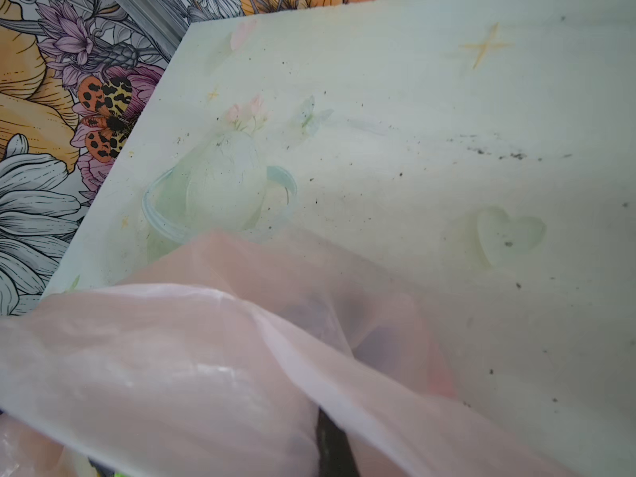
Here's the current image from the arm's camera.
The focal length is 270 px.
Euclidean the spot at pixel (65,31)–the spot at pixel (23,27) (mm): 48
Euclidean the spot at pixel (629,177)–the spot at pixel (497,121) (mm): 77
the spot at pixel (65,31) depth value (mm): 436
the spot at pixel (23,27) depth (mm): 408
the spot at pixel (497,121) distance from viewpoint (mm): 190
